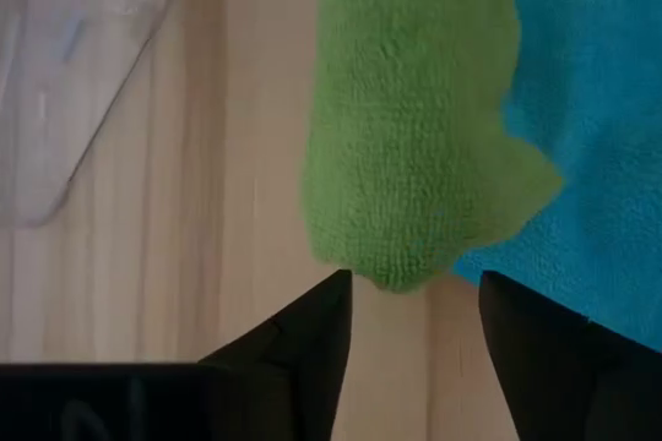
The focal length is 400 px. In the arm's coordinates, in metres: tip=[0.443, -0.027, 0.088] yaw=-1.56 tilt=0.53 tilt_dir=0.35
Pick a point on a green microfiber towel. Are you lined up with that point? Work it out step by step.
Green microfiber towel: pixel (427, 188)
Spot straight below the gripper: (424, 293)
Offset right in the image ~ 0.003 m
Offset up in the image ~ 0.025 m
Image right, in the arm's axes = (cos(yaw), sin(yaw)) = (cos(-1.56), sin(-1.56)) = (0.011, -1.000)
Image up, in the arm's axes = (-sin(yaw), cos(yaw)) = (1.000, 0.011)
Move = offset right * image right + offset up * image up = 0.003 * (0.011, -1.000) + 0.025 * (1.000, 0.011) = (0.025, -0.003) m
New position = tip + move = (0.443, -0.027) + (0.025, -0.003) = (0.468, -0.030) m
Length of the move = sqrt(0.025**2 + (-0.003)**2) = 0.025 m
Lined up (within 0.02 m)? 0.025 >= 0.02, so no
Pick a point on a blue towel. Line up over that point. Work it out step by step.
Blue towel: pixel (642, 103)
Spot straight below the gripper: (424, 293)
Offset right in the image ~ 0.084 m
Offset up in the image ~ 0.075 m
Image right, in the arm's axes = (cos(yaw), sin(yaw)) = (cos(-1.56), sin(-1.56)) = (0.011, -1.000)
Image up, in the arm's axes = (-sin(yaw), cos(yaw)) = (1.000, 0.011)
Move = offset right * image right + offset up * image up = 0.084 * (0.011, -1.000) + 0.075 * (1.000, 0.011) = (0.076, -0.083) m
New position = tip + move = (0.443, -0.027) + (0.076, -0.083) = (0.519, -0.110) m
Length of the move = sqrt(0.076**2 + (-0.083)**2) = 0.113 m
Lined up already (within 0.02 m)? 0.113 >= 0.02, so no
